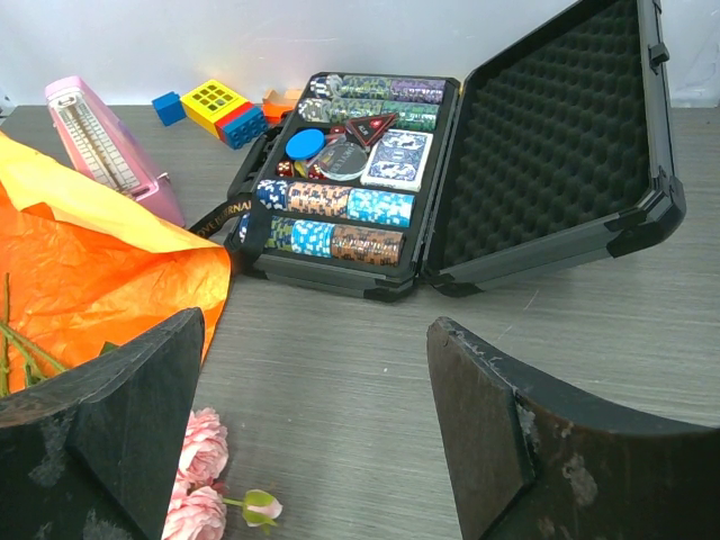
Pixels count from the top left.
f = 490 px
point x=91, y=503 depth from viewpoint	0.077 metres
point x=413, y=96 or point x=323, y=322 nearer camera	Point x=323, y=322
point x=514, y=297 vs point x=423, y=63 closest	Point x=514, y=297
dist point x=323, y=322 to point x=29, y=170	0.358 metres
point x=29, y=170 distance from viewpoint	0.496 metres
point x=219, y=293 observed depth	0.536 metres
